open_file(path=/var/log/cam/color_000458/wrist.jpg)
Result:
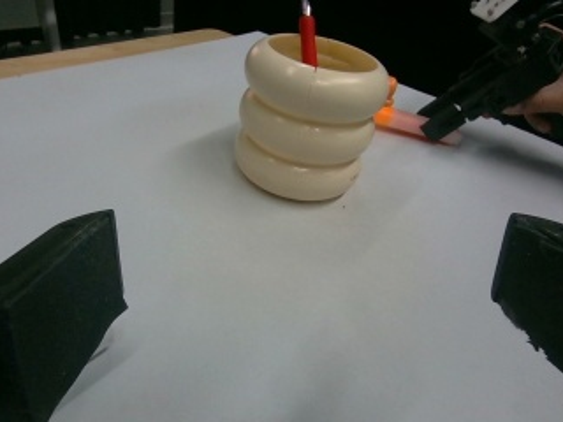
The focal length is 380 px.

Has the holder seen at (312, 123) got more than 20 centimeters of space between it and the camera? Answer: Yep.
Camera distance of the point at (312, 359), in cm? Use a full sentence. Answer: Seen from the camera, the point at (312, 359) lies at a depth of 19.2 centimeters.
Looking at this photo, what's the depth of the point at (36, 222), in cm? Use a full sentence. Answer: The point at (36, 222) is at a depth of 22.6 centimeters.
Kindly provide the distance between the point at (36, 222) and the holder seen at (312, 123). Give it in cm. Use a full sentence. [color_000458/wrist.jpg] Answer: distance from the point at (36, 222) to the holder seen at (312, 123) is roughly 18.2 centimeters
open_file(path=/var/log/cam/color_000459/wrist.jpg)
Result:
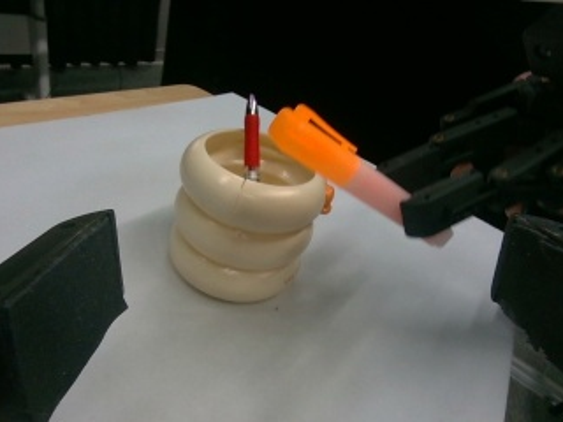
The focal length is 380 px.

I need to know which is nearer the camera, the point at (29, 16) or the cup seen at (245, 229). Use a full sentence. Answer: Looking at the point at (29, 16) and the cup seen at (245, 229), what sits nearer the lens is the cup seen at (245, 229).
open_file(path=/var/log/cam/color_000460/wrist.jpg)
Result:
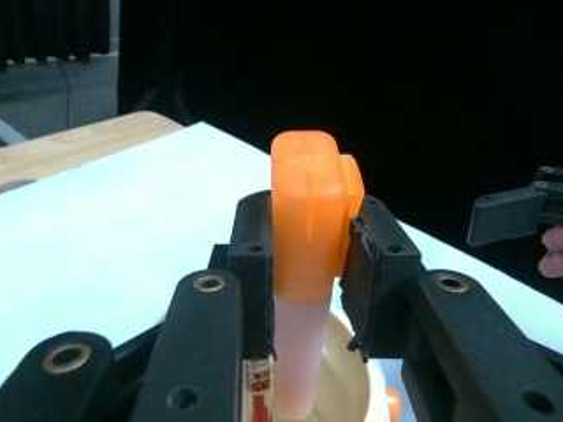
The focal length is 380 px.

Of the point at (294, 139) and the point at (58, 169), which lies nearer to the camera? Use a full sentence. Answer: Checking the point at (294, 139) against the point at (58, 169), the one with less depth is the point at (294, 139).
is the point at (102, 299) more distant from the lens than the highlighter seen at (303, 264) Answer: Yep.
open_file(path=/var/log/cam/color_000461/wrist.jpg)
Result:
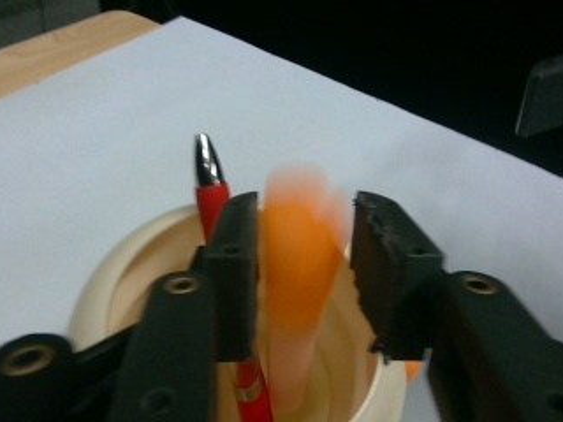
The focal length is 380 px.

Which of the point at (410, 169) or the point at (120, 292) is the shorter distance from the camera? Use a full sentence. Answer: In the depth comparison of the point at (410, 169) and the point at (120, 292), the closer one is the point at (120, 292).
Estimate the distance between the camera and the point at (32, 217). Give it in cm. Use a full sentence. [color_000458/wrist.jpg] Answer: From where the picture was taken, the point at (32, 217) is about 22.8 centimeters away.
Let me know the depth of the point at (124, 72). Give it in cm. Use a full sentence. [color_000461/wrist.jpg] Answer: From the lens, the point at (124, 72) is about 35.3 centimeters away.
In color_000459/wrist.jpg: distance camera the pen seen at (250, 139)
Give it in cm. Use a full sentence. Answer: The depth of the pen seen at (250, 139) is 28.2 centimeters.
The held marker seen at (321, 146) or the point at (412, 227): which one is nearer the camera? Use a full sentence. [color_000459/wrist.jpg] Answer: The nearer to the camera, of the held marker seen at (321, 146) and the point at (412, 227), is the held marker seen at (321, 146).
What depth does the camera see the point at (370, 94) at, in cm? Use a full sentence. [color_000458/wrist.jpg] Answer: Seen from the camera, the point at (370, 94) lies at a depth of 24.6 centimeters.
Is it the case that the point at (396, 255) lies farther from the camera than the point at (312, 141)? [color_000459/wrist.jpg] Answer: Yep.
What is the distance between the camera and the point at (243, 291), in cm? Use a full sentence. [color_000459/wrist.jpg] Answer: The distance from the camera to the point at (243, 291) is 26.6 centimeters.
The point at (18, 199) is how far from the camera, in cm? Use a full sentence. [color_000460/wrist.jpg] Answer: The distance between the lens and the point at (18, 199) is 31.8 centimeters.
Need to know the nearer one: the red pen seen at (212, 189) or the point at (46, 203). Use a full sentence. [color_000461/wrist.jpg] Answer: Between the red pen seen at (212, 189) and the point at (46, 203), the lens is nearest to the red pen seen at (212, 189).
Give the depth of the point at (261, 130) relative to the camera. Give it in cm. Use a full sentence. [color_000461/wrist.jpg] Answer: By my estimate, the point at (261, 130) is 33.3 centimeters from the camera.
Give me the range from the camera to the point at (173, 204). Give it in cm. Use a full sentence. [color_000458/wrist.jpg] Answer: The point at (173, 204) has a depth from the camera of 26.3 centimeters.
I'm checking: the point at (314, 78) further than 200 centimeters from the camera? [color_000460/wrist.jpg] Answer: Nope.
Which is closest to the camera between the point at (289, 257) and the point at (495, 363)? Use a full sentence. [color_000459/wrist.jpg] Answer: Between the point at (289, 257) and the point at (495, 363), the lens is nearest to the point at (289, 257).
